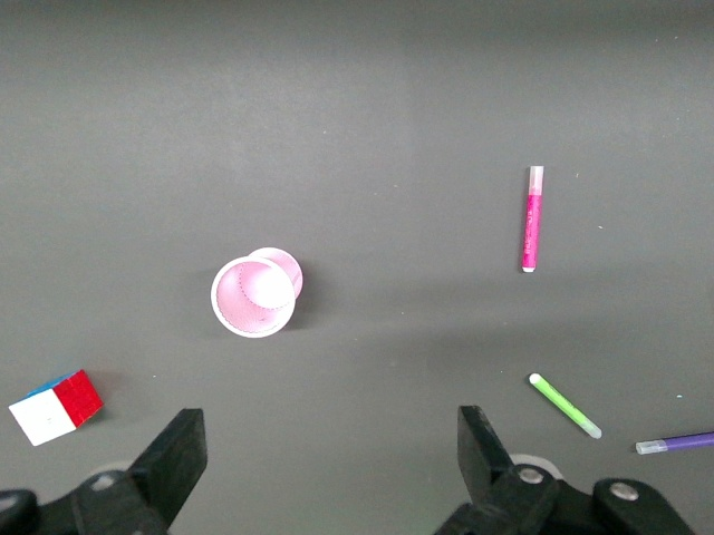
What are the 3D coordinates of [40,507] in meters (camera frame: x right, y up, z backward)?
(-0.078, -0.057, -0.104)

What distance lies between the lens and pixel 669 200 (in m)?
0.54

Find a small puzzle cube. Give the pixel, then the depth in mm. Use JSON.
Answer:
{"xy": [55, 408], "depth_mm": 527}

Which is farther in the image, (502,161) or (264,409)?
(264,409)

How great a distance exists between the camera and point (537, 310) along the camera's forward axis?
1.864ft

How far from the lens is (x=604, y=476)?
0.62 metres

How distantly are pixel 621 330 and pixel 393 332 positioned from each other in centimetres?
30.7

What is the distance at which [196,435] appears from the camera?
0.14 metres

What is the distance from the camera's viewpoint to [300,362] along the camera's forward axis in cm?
58.0

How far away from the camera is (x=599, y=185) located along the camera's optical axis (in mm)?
537

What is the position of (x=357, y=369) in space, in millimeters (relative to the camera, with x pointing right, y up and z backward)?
(-4, -131, -582)

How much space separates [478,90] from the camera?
0.52 m

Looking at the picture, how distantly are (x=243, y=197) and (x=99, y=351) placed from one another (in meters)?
0.29

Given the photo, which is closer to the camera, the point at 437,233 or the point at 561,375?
the point at 437,233

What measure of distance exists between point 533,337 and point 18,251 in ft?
2.23

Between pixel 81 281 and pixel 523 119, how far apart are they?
23.41 inches

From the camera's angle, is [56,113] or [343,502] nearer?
[56,113]

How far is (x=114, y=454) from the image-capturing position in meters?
0.60
